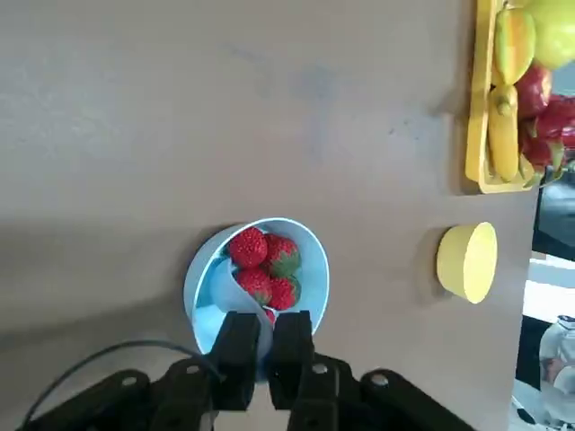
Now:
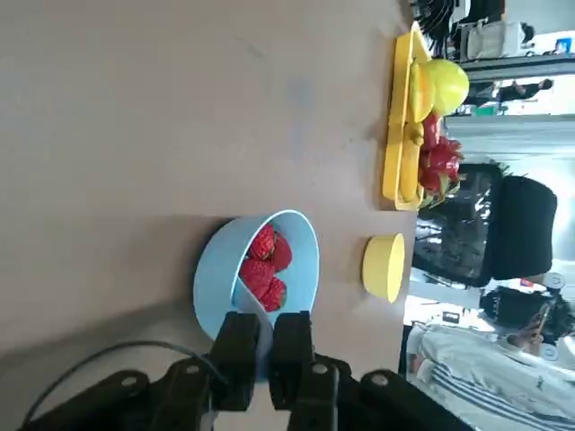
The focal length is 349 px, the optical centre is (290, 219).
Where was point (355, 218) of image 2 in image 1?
[422, 208]
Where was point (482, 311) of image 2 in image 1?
out of view
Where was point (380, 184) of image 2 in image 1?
[461, 164]
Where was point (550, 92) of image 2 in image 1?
out of view
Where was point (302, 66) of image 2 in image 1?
[318, 52]
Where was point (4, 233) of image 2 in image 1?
out of view
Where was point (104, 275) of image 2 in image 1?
[90, 285]
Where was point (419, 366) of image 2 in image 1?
[556, 374]
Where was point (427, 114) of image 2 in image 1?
[524, 71]
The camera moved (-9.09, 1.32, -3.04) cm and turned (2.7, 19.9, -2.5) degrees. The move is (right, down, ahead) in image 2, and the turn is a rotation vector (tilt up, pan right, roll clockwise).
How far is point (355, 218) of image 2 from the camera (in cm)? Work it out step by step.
Same point in image 1: (422, 208)
Lens distortion: small
Without the rotation = (422, 208) rotated by (-2.7, -19.9, 2.5) degrees = (295, 228)
Shift in x = 295 - 355 = -60 px
Pixels from centre = 295 - 290 = 5 px
Depth = (focal length · move right - pixels from centre · move ahead) / shift = (349 · (-9.09) - 5 · (-3.04)) / (-60) = (-3172.41 - (-15.2)) / (-60) = -3157.21 / (-60) = 52.6 cm
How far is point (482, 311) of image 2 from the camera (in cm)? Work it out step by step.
Same point in image 1: out of view, so can't triangulate
Depth ≈ 226.5 cm
